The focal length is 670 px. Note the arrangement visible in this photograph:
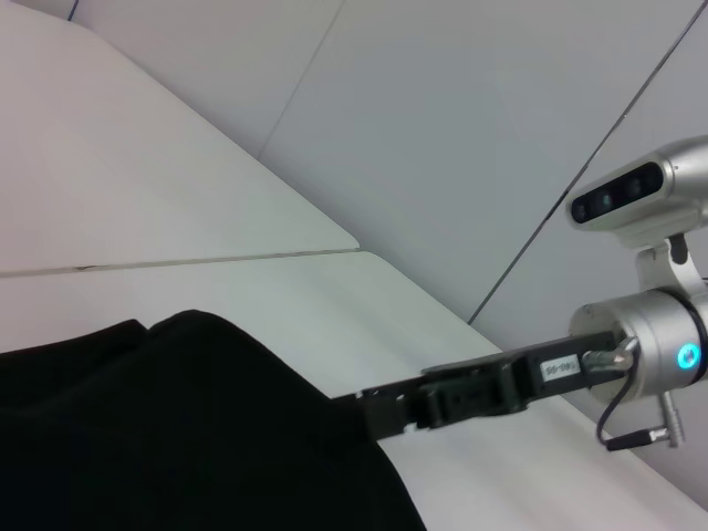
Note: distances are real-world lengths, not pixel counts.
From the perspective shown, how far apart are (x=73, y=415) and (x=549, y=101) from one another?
67.5 cm

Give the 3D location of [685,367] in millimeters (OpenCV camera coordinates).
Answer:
(201, 58, 404)

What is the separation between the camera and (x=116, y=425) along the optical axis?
13.04 inches

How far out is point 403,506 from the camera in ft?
1.283

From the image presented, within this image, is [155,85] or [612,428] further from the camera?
[155,85]

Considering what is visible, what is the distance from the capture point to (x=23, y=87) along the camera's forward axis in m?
0.686

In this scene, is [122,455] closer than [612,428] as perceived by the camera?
Yes

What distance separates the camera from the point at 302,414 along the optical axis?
1.332ft

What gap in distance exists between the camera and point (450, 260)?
88.5cm

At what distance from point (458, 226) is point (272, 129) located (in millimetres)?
307

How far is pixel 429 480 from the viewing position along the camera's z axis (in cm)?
47.9

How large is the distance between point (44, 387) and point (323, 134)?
660mm

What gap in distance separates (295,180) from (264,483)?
2.172ft

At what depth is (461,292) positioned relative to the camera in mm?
882

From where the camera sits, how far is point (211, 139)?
3.009ft

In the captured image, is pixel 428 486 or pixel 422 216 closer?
pixel 428 486

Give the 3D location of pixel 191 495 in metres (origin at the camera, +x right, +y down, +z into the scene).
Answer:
(-0.073, 0.106, 0.319)
